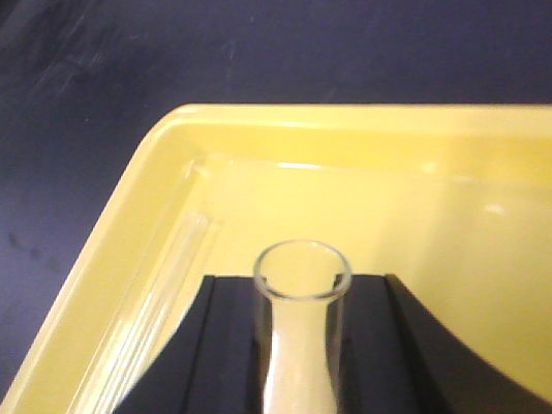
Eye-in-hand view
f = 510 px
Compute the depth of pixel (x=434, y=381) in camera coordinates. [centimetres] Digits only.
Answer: 7.9
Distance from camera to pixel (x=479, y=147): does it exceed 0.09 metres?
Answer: yep
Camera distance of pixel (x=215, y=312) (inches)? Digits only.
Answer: 4.1
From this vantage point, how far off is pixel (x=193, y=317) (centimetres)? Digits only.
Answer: 10.2
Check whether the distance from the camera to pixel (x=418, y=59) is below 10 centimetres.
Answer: nope
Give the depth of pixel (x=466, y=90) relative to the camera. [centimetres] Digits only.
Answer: 25.0
